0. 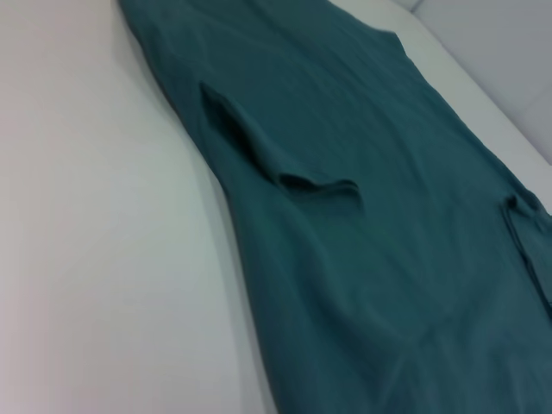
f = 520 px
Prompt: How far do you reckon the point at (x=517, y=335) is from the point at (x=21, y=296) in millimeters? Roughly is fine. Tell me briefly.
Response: Roughly 331mm.

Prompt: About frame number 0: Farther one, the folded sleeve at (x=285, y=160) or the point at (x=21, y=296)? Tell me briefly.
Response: That's the folded sleeve at (x=285, y=160).

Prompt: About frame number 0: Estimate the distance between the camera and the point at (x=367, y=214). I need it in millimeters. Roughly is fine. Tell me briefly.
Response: 367mm or so.

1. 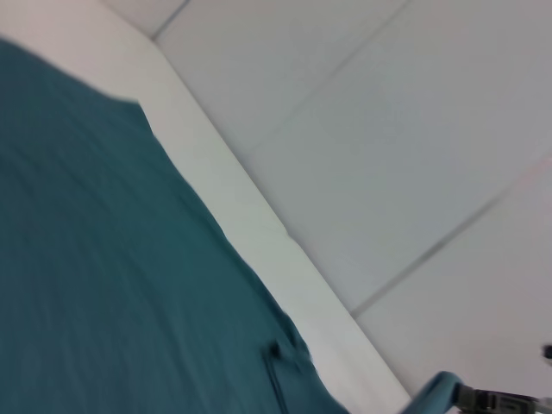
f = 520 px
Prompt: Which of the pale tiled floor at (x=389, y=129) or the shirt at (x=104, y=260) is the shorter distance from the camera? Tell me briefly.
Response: the shirt

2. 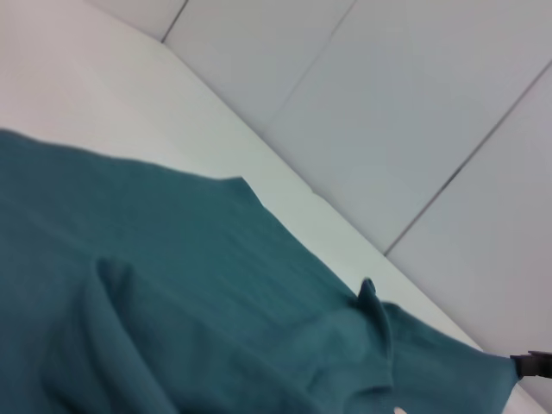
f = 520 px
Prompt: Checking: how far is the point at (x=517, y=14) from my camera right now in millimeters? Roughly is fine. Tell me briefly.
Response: Close to 924mm.

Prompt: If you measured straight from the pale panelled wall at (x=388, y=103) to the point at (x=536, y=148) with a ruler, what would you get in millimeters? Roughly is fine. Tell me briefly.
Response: The distance is about 279mm.

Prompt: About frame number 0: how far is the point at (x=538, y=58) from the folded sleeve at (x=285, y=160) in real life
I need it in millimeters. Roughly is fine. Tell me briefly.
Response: Straight line: 935mm.

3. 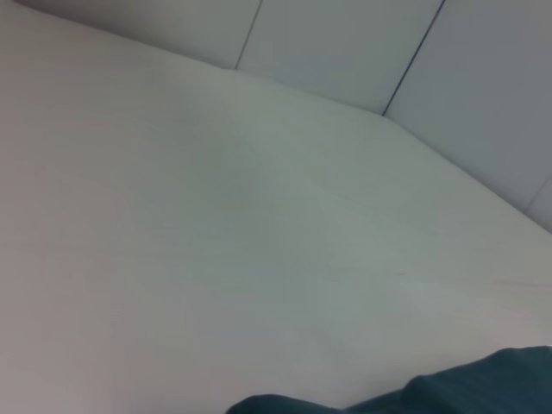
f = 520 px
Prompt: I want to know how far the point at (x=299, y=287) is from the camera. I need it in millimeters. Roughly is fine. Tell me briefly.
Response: Maybe 385mm.

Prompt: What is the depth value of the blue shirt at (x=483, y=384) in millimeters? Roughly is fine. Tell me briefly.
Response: 368mm or so.

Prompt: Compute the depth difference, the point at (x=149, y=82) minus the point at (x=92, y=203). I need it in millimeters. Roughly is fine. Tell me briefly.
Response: 312mm.

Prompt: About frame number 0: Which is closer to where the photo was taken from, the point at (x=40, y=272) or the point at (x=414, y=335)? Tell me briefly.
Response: the point at (x=40, y=272)

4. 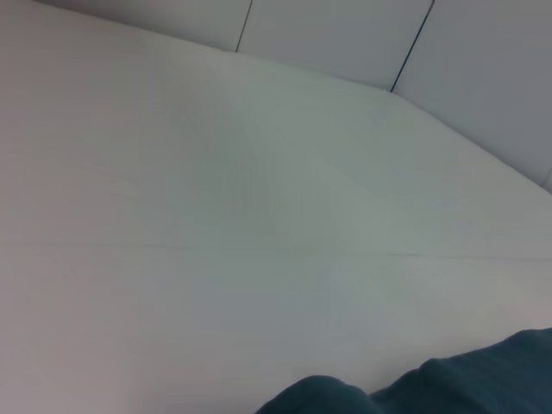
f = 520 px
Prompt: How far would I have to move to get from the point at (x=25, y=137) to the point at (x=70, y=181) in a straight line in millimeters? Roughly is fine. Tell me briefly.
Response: The distance is about 65mm.

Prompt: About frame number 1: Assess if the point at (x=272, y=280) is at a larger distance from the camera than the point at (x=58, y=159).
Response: Yes

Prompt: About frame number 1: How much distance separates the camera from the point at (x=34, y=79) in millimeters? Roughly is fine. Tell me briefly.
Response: 571mm, roughly.

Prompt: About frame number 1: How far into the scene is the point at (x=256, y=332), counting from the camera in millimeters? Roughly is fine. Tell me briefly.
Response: The point at (x=256, y=332) sits about 567mm away.

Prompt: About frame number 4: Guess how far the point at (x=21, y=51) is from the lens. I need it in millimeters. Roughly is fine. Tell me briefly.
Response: Somewhere near 557mm.

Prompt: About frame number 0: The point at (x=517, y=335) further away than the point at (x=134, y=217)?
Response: Yes

